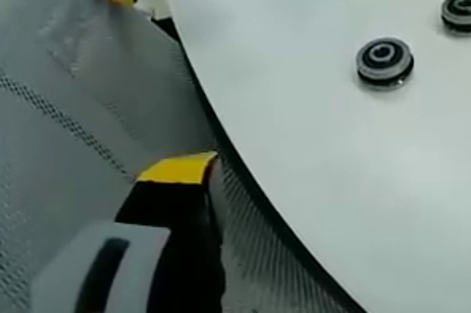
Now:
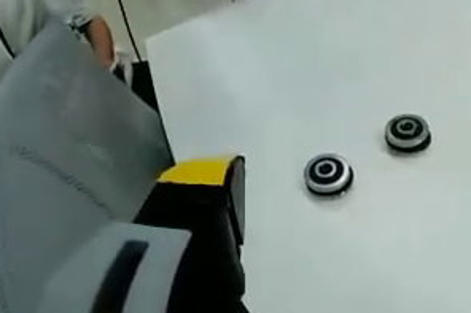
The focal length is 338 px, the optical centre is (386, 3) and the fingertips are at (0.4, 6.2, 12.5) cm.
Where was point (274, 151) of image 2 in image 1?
[317, 49]
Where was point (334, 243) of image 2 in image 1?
[392, 141]
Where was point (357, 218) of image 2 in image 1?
[416, 110]
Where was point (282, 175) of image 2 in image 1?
[331, 67]
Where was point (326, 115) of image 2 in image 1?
[369, 11]
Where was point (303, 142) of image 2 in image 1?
[349, 36]
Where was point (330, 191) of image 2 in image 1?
[387, 77]
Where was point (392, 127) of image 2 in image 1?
[449, 5]
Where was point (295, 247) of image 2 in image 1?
[353, 147]
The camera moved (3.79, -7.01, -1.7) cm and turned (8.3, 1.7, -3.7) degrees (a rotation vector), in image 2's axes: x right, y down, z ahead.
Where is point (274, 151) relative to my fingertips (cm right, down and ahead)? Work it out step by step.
Match in image 1: (317, 49)
Lens distortion: too large to triangulate
Depth by eye: about 30.9 cm
Right of the camera: about -11.5 cm
Down from the camera: about 15.2 cm
Offset = (right, down, depth) - fingertips = (-11.5, 15.2, 30.9) - (0.4, 6.2, 12.5) = (-11.9, 9.0, 18.4) cm
Between the fingers? no
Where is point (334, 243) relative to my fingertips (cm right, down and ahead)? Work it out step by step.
Match in image 1: (392, 141)
Lens distortion: too large to triangulate
Depth by eye: about 21.2 cm
Right of the camera: about -4.0 cm
Down from the camera: about 18.8 cm
Offset = (right, down, depth) - fingertips = (-4.0, 18.8, 21.2) - (0.4, 6.2, 12.5) = (-4.4, 12.6, 8.7) cm
Between the fingers? no
